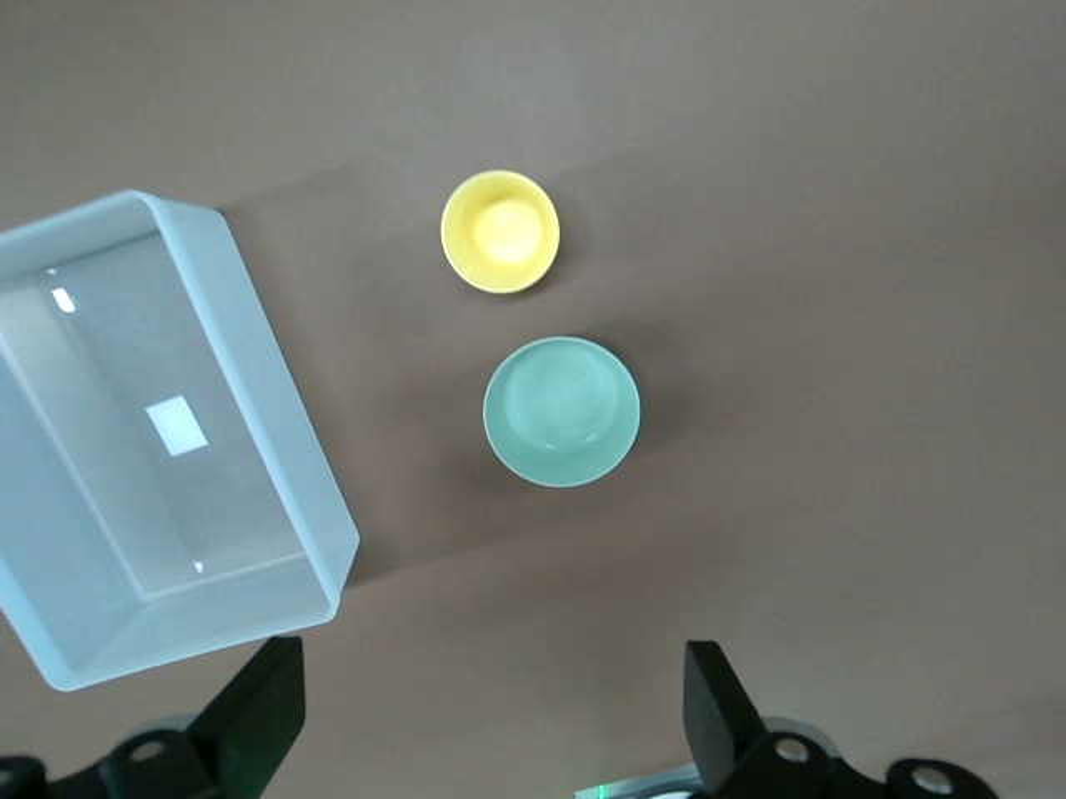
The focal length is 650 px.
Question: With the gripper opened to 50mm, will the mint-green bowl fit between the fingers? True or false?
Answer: false

